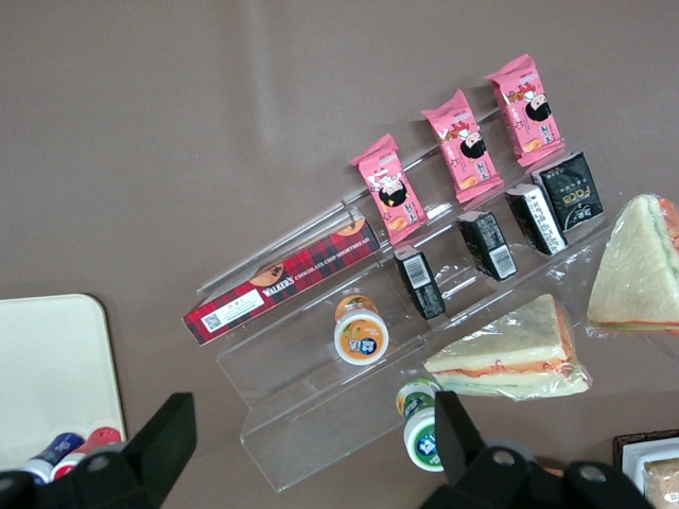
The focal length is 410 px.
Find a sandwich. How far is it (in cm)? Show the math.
Pixel: (634, 292)
Endpoints: (633, 199), (633, 329)
Span in the image = 329 − 199 = 130 px
Actual span ≈ 12.8 cm
Distance from the camera = focal length × actual span / span in the image = 410 × 12.8 / 130 = 40.4 cm
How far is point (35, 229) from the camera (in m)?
0.559
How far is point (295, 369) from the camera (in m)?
0.579
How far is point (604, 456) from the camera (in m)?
0.621
